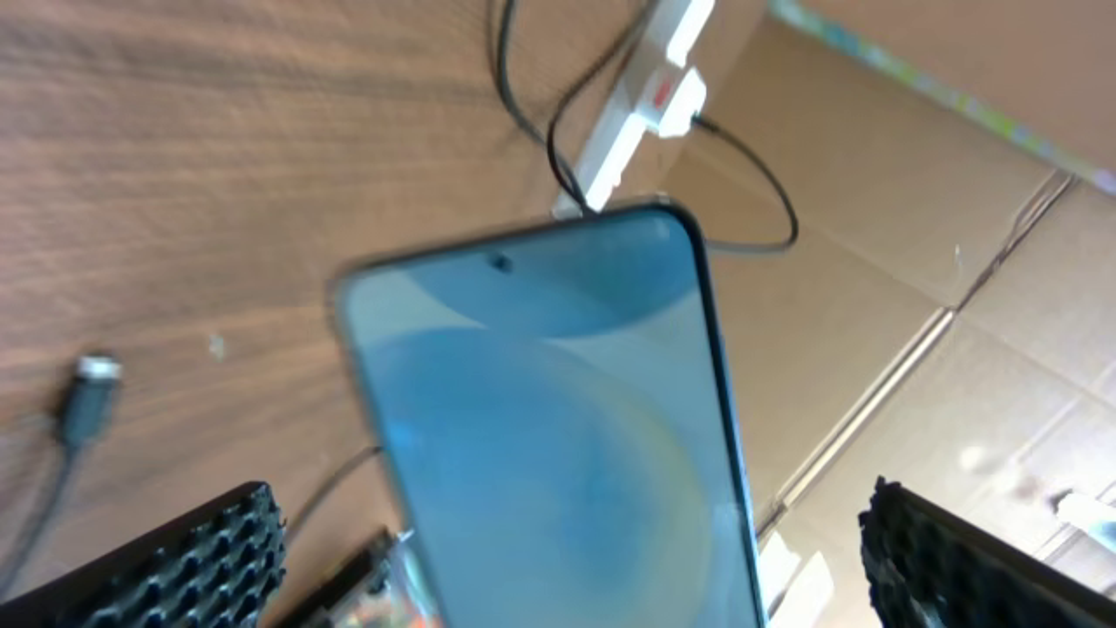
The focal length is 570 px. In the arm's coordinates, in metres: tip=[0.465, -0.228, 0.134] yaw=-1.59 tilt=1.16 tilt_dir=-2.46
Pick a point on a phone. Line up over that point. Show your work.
Phone: at (532, 337)
Spot straight below the gripper: (10, 113)
Gap right in the image ≈ 0.026 m
Gap up in the image ≈ -0.014 m
Image right, in the arm's axes = (cos(yaw), sin(yaw)) = (cos(-1.59), sin(-1.59)) = (-0.019, -1.000)
Image up, in the arm's axes = (-sin(yaw), cos(yaw)) = (1.000, -0.019)
Move = gap right * image right + gap up * image up = 0.026 * (-0.019, -1.000) + (-0.014) * (1.000, -0.019) = (-0.014, -0.026) m
New position = tip + move = (0.465, -0.228) + (-0.014, -0.026) = (0.451, -0.254) m
Distance to move = sqrt((-0.014)^2 + (-0.026)^2) = 0.030 m
Lined up before the move (within 0.02 m)? 0.030 >= 0.02, so no
